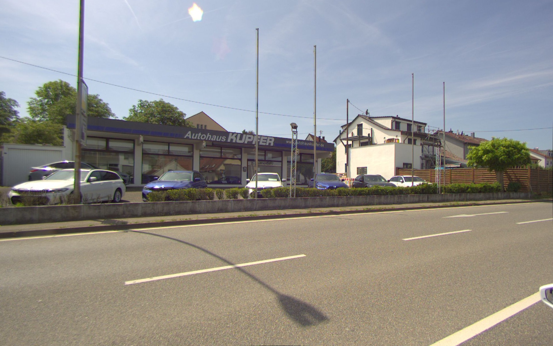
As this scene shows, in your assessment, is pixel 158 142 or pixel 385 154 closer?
pixel 158 142

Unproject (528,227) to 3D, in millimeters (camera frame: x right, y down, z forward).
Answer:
(7381, 1483, 8363)

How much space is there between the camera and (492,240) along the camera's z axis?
6.72 m

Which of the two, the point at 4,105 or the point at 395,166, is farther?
the point at 4,105

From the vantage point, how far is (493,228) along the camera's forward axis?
810 cm

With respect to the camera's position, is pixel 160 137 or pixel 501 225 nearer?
pixel 501 225

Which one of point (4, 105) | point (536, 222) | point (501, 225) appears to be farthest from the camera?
point (4, 105)

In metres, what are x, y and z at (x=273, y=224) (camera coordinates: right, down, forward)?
(-0.15, 1.39, 8.37)

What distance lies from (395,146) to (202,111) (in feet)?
123

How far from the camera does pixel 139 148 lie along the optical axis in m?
19.6

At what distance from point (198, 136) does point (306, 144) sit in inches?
362

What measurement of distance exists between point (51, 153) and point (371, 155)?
29611 millimetres

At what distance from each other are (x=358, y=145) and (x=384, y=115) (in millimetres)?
7047

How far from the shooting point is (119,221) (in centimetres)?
759

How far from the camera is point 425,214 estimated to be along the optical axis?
1072cm

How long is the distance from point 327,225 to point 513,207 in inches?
445

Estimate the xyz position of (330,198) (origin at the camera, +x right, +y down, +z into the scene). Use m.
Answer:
(2.35, 1.01, 12.83)

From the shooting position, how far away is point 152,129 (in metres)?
17.9

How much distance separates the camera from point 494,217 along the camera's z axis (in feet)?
33.2

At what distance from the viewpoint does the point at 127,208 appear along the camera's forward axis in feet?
28.8

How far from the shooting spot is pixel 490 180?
66.1 ft

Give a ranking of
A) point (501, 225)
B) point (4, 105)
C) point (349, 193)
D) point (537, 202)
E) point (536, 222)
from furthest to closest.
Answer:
point (4, 105)
point (537, 202)
point (349, 193)
point (536, 222)
point (501, 225)

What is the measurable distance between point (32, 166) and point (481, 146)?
1125 inches
